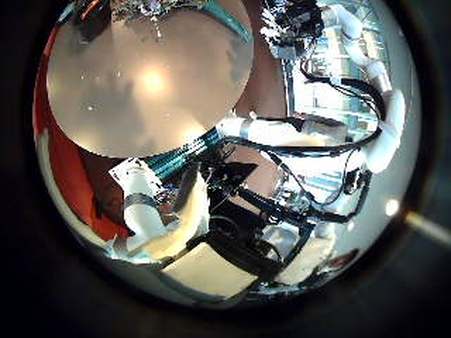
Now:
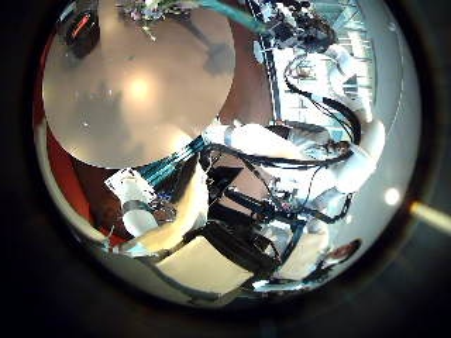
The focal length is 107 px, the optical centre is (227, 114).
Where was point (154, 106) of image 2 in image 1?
[165, 94]
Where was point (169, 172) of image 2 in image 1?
[179, 165]
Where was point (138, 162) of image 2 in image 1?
[147, 152]
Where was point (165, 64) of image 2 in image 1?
[178, 50]
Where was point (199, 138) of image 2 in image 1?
[213, 130]
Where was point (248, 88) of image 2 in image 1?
[262, 82]
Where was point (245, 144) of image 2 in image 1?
[265, 135]
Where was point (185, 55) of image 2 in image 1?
[199, 43]
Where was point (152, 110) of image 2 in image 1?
[164, 98]
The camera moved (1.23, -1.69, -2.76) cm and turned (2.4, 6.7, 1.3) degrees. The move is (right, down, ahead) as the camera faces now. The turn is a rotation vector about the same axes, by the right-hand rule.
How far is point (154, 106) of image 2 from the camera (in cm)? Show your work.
Same point in image 1: (165, 94)
Lens distortion: too large to triangulate
Depth ~ 27.9 cm
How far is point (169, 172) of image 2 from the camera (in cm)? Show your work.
Same point in image 1: (179, 165)
Lens distortion: too large to triangulate
Depth ~ 37.6 cm
